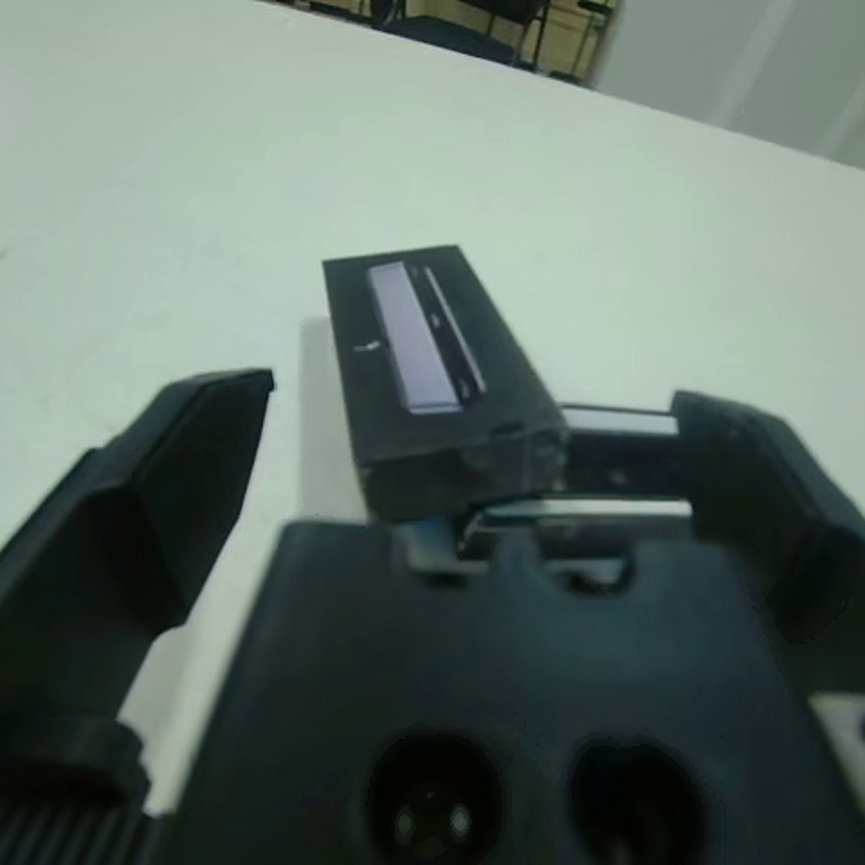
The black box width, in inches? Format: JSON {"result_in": 2.1}
